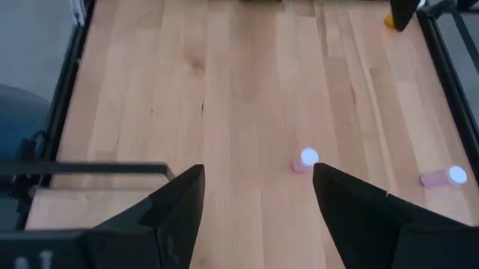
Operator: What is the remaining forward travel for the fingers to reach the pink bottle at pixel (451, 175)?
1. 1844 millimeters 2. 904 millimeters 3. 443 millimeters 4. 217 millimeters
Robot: 4
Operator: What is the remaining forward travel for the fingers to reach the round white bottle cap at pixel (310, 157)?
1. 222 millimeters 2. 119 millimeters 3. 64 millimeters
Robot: 1
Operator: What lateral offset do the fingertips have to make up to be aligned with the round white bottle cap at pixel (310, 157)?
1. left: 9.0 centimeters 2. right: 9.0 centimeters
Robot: 2
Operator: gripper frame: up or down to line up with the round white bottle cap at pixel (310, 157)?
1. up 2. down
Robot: 2
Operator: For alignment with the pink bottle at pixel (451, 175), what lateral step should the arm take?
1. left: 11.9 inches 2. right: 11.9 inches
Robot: 2
